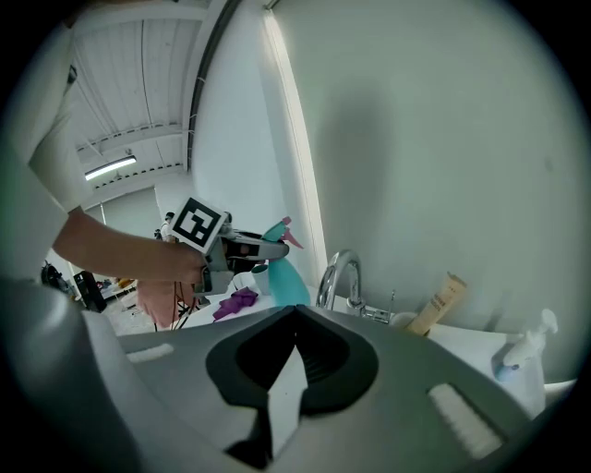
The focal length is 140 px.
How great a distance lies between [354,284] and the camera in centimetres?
26.1

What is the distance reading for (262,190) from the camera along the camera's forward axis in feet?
1.87

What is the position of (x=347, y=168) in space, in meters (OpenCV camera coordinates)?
(0.166, -0.215, 0.409)

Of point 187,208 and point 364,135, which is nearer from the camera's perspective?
point 187,208

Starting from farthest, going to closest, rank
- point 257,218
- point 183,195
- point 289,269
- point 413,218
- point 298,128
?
point 183,195
point 257,218
point 298,128
point 413,218
point 289,269

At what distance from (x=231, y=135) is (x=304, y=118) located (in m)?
0.46

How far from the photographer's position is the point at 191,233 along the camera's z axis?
16.3 cm

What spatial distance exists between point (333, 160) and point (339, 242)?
30.1 centimetres

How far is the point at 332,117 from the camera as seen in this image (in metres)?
0.38

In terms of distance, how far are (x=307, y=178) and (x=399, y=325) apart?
1.741ft

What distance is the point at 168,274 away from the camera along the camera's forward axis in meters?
0.17

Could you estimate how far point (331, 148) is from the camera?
0.42 m

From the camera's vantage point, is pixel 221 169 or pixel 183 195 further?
pixel 183 195

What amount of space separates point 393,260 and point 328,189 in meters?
0.33

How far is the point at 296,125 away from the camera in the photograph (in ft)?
1.50

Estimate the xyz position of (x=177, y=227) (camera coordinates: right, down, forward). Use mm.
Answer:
(-159, -10, 155)

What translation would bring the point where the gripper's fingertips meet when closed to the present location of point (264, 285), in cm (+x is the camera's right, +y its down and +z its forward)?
(-12.7, 15.7, 46.1)

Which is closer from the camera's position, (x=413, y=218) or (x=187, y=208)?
(x=187, y=208)

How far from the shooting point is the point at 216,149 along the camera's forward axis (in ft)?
3.02

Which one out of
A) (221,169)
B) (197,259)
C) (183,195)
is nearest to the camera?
(197,259)

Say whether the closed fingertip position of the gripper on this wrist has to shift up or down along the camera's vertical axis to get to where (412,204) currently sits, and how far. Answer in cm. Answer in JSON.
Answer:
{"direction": "up", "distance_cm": 13.5}

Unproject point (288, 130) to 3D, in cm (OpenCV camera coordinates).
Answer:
(-2.7, -38.2, 44.0)

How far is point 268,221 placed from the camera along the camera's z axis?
610mm

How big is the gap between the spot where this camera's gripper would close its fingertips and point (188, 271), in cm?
18.1

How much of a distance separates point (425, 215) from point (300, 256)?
1.371 feet

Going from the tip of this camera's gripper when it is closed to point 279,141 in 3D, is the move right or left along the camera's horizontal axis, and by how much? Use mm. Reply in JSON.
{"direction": "left", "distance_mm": 50}

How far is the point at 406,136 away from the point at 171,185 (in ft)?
15.71
